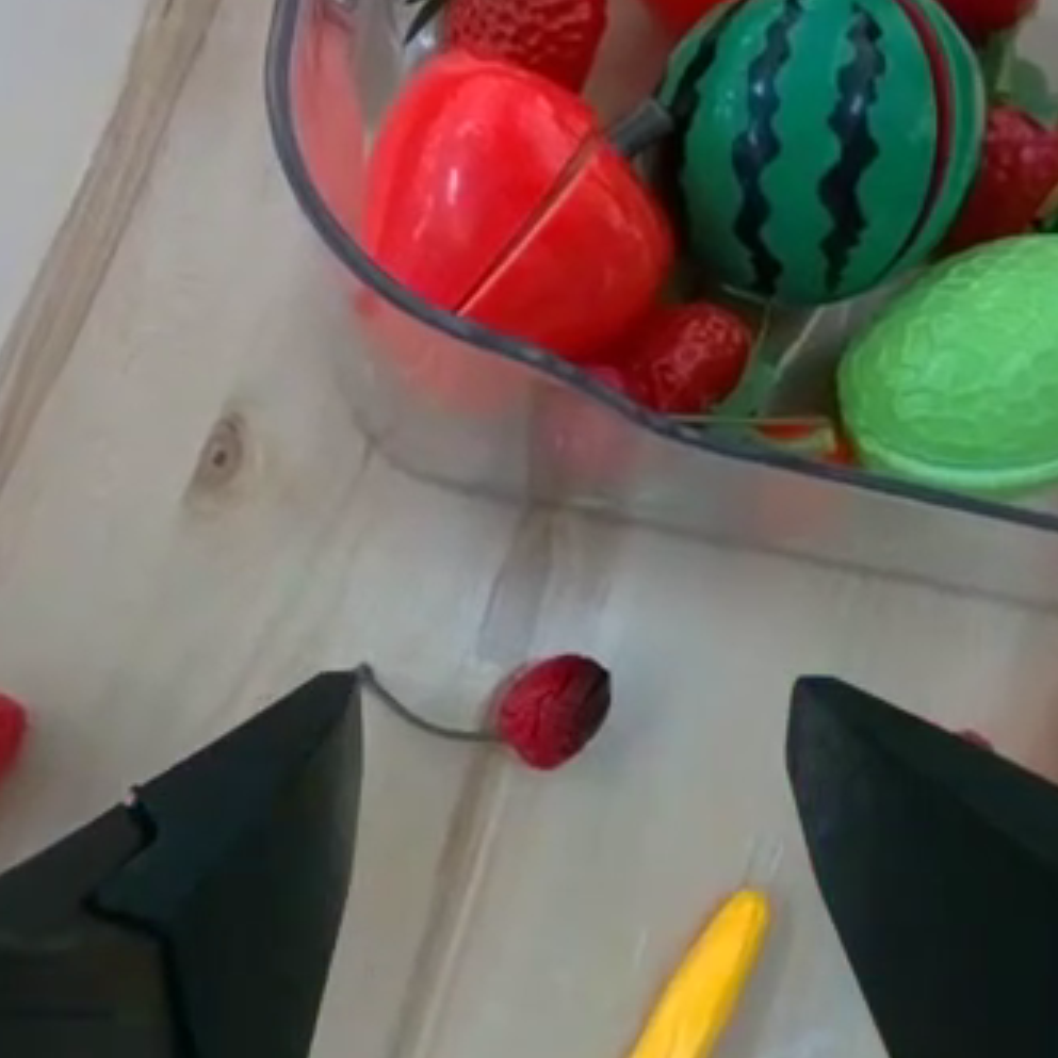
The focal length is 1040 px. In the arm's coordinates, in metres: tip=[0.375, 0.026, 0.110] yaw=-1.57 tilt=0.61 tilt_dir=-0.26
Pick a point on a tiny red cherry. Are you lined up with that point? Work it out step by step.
Tiny red cherry: pixel (551, 711)
Where the gripper would land if lowered straight down: (447, 752)
Error right in the image ~ 0.018 m
Error up in the image ~ 0.007 m
Image right, in the arm's axes = (cos(yaw), sin(yaw)) = (cos(-1.57), sin(-1.57)) = (0.001, -1.000)
Image up, in the arm's axes = (-sin(yaw), cos(yaw)) = (1.000, 0.001)
Move = error right * image right + error up * image up = 0.018 * (0.001, -1.000) + 0.007 * (1.000, 0.001) = (0.007, -0.018) m
Goal = tip + move = (0.375, 0.026) + (0.007, -0.018) = (0.382, 0.008) m
Length of the move = sqrt(0.007**2 + (-0.018)**2) = 0.019 m
Lined up (within 0.02 m)? 0.019 < 0.02, so yes
